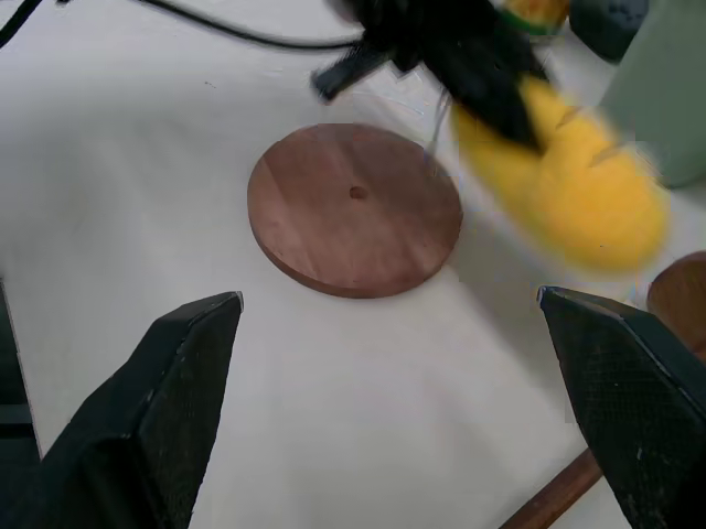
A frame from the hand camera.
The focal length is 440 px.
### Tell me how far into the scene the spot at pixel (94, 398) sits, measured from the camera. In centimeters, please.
about 6.1 centimeters

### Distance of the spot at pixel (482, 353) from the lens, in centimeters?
about 25.7 centimeters

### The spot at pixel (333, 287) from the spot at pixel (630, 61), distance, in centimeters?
about 30.3 centimeters

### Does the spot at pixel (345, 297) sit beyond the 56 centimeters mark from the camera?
no

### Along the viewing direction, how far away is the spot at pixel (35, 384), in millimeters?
about 214 millimeters

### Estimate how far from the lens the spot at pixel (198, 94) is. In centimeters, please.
about 33.8 centimeters

